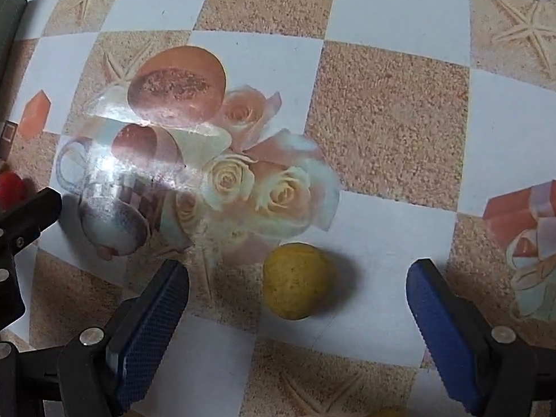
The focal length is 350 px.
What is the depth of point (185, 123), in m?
0.15
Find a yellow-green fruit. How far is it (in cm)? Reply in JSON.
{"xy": [296, 281], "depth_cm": 10.8}
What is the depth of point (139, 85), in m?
0.16
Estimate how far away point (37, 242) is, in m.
0.15
